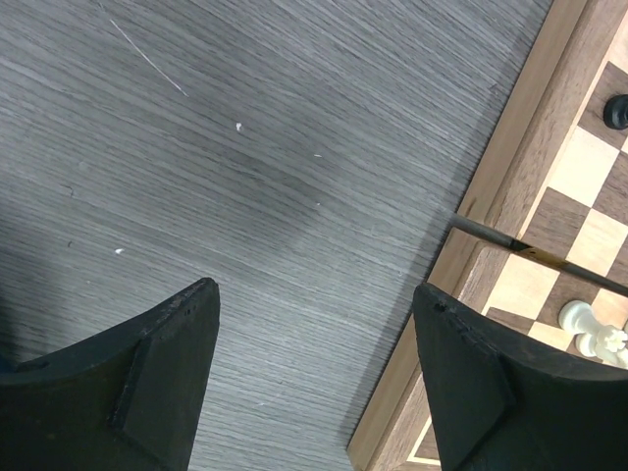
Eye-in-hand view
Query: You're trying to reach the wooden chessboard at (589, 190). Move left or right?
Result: Right.
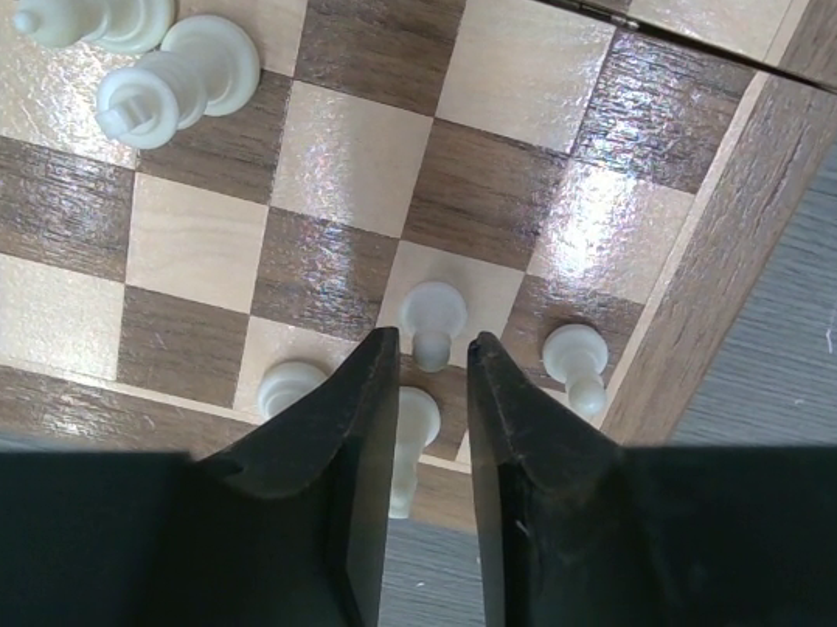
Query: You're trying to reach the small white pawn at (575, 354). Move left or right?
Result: Right.
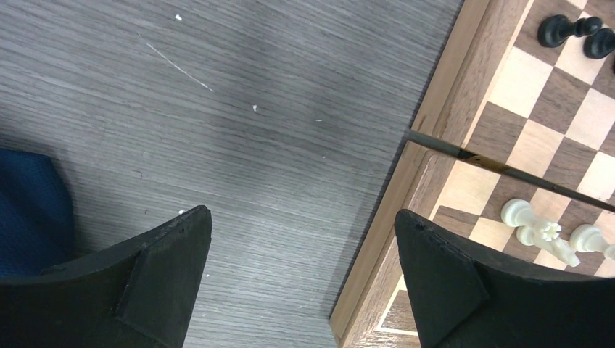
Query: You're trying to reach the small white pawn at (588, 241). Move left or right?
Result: Right.
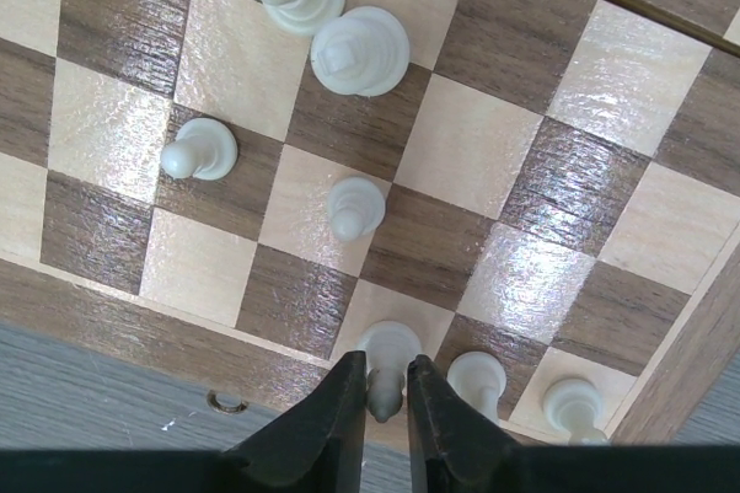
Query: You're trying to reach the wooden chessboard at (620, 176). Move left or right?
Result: Right.
